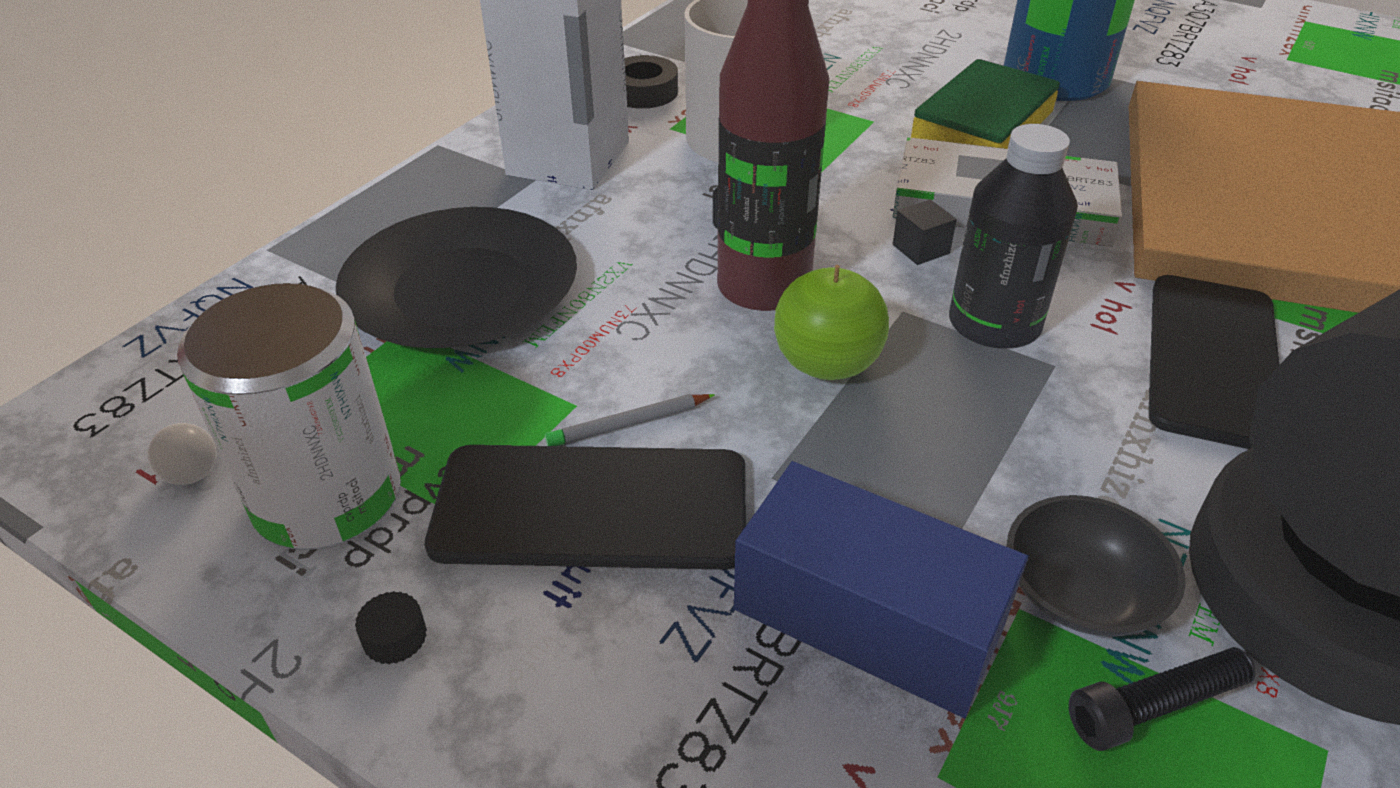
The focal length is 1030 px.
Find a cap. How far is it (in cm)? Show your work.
Position in the image: (391, 627)
Endpoints: (379, 594), (402, 660)
Size in pixels = sqrt((402 - 379)**2 + (660 - 594)**2) = 70 px
Physical size ~ 3.1 cm
Depth = focal length * physical size / size in pixels = 1030 * 3.1 / 70 = 45.6 cm
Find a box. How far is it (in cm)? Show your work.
Position in the image: (877, 585)
Endpoints: (744, 530), (998, 637)
Size in pixels = sqrt((998 - 744)**2 + (637 - 530)**2) = 276 px
Physical size ~ 11.1 cm
Depth = focal length * physical size / size in pixels = 1030 * 11.1 / 276 = 41.4 cm
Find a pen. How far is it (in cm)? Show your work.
Position in the image: (624, 419)
Endpoints: (546, 440), (714, 395)
Size in pixels = sqrt((714 - 546)**2 + (440 - 395)**2) = 174 px
Physical size ~ 9.6 cm
Depth = focal length * physical size / size in pixels = 1030 * 9.6 / 174 = 56.8 cm
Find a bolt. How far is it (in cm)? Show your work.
Position in the image: (1153, 696)
Endpoints: (1074, 725), (1252, 662)
Size in pixels = sqrt((1252 - 1074)**2 + (725 - 662)**2) = 189 px
Physical size ~ 8.0 cm
Depth = focal length * physical size / size in pixels = 1030 * 8.0 / 189 = 43.6 cm
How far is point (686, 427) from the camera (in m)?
0.56
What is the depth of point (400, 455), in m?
0.54
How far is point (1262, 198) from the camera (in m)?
0.68
